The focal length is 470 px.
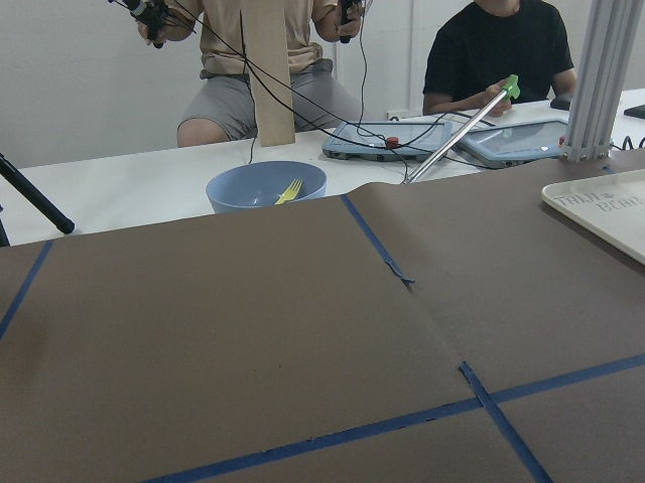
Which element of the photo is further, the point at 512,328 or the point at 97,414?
the point at 512,328

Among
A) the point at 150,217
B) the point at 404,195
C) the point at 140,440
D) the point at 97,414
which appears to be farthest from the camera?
the point at 150,217

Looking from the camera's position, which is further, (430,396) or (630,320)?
(630,320)

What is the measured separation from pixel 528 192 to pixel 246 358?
0.461 metres

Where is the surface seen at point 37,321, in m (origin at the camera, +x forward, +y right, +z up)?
(0.466, -0.284, -0.077)

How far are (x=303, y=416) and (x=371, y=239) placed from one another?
265 millimetres

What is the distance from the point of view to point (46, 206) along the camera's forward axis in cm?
80.9

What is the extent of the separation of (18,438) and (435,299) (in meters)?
0.366

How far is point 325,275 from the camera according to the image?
1.663 ft

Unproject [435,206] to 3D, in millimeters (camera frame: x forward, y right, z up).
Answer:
(631, 152, 50)

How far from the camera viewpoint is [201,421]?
13.74 inches

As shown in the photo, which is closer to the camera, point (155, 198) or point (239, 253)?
point (239, 253)

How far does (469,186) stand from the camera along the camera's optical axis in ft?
2.228

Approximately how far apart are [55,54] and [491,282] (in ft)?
7.560

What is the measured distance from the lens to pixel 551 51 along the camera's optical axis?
5.127ft

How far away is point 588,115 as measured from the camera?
2.275ft

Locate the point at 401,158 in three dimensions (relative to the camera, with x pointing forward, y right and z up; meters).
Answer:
(1.031, 0.173, 0.189)

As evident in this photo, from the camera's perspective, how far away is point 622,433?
0.318m

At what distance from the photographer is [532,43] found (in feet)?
5.041

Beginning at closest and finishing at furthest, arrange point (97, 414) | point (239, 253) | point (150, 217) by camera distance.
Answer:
point (97, 414), point (239, 253), point (150, 217)

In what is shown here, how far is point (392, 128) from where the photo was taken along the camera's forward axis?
3.911ft

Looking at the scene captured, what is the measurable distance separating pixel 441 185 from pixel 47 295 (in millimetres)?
525

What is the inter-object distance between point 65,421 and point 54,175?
940 millimetres
